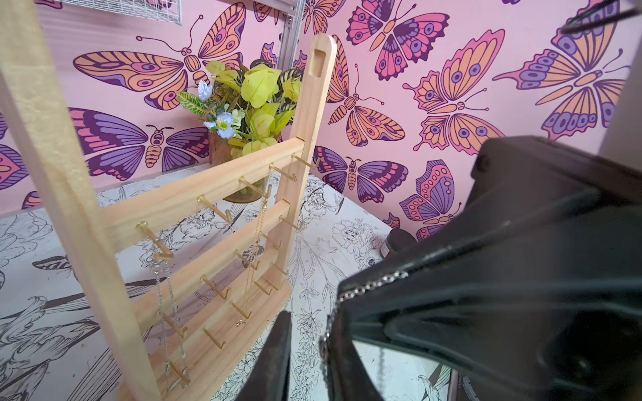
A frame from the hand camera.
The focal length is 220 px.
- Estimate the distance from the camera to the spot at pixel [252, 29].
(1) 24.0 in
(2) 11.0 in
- (1)
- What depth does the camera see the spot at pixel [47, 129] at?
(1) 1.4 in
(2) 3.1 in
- (2)
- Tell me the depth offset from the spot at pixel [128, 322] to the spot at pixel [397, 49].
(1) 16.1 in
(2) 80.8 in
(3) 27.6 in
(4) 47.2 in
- (1)
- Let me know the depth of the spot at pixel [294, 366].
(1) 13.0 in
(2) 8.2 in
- (1)
